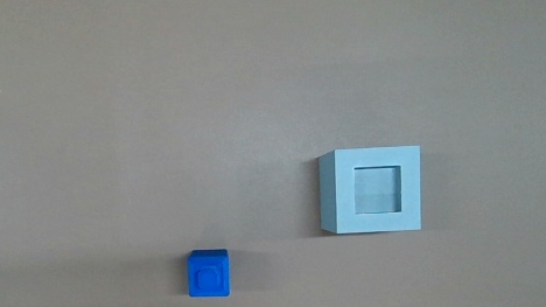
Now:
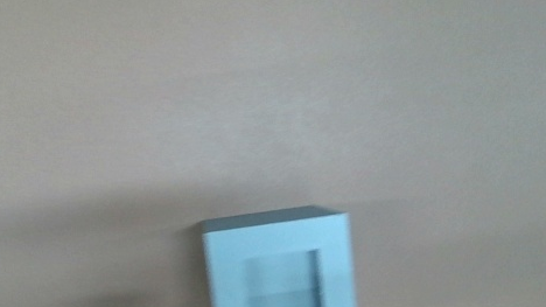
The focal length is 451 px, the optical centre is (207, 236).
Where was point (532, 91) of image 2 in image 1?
[541, 91]
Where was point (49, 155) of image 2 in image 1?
[226, 107]
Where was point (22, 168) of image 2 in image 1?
[208, 113]
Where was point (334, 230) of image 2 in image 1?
[412, 155]
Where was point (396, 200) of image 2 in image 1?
[445, 154]
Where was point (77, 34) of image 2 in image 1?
[253, 33]
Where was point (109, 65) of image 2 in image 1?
[270, 54]
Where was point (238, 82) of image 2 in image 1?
[350, 71]
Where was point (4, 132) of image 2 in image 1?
[199, 90]
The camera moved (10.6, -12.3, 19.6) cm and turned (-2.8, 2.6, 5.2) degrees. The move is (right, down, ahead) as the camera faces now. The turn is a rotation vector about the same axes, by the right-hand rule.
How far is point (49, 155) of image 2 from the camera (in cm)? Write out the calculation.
Same point in image 1: (226, 107)
Lens distortion: small
Corrected for the turn = (226, 107) rotated by (2.8, -2.6, -5.2) degrees = (193, 83)
Shift in x = 193 - 49 = 144 px
Pixels from centre = 193 - 207 = -14 px
Depth = (focal length * move right - pixels from centre * move ahead) / shift = (451 * 10.6 - (-14) * 19.6) / 144 = (4780.6 - (-274.4)) / 144 = 5055 / 144 = 35.1 cm
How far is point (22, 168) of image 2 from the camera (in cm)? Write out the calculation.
Same point in image 1: (208, 113)
Lens distortion: small
Corrected for the turn = (208, 113) rotated by (2.8, -2.6, -5.2) degrees = (175, 90)
Shift in x = 175 - 22 = 153 px
Pixels from centre = 175 - 207 = -32 px
Depth = (focal length * move right - pixels from centre * move ahead) / shift = (451 * 10.6 - (-32) * 19.6) / 153 = (4780.6 - (-627.2)) / 153 = 5407.8 / 153 = 35.3 cm
